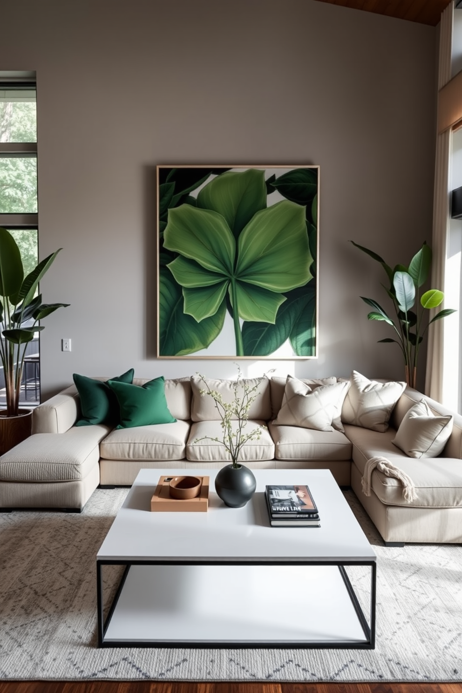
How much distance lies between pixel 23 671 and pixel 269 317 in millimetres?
3168

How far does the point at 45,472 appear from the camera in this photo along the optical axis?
3.39 m

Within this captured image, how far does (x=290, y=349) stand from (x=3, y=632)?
3.01 meters

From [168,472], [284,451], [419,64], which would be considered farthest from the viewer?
[419,64]

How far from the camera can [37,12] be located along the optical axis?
14.8ft

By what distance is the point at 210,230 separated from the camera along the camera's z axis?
4609 millimetres

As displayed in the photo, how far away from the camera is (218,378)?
4.70 m

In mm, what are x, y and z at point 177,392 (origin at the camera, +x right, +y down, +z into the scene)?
(-426, 367, 4379)

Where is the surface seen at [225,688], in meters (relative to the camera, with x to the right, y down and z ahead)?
(-0.02, 1.23, 1.99)

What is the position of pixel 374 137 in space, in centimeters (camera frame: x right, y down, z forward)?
(119, -173, 458)

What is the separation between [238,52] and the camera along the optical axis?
177 inches

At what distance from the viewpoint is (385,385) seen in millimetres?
4094

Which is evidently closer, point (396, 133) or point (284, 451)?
point (284, 451)

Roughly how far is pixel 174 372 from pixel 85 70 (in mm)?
2599

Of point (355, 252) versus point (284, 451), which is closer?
point (284, 451)

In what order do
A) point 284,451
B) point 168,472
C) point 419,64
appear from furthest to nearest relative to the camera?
1. point 419,64
2. point 284,451
3. point 168,472

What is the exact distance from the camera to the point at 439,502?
2965 millimetres

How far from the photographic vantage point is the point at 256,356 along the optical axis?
466 centimetres

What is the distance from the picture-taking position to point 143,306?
15.4 ft

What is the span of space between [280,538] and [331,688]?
1.87 ft

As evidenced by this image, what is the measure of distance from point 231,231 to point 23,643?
131 inches

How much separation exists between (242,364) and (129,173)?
1.86 meters
